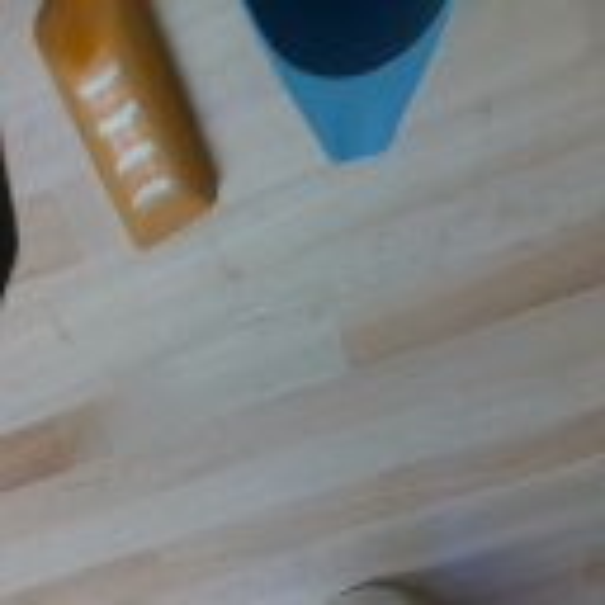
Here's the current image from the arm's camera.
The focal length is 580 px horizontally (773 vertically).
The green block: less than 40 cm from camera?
not in frame
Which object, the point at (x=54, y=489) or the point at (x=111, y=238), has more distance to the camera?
the point at (x=54, y=489)
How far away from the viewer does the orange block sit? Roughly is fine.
28 cm
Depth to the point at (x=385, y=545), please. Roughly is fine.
44 cm
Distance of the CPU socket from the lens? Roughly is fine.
no CPU socket visible
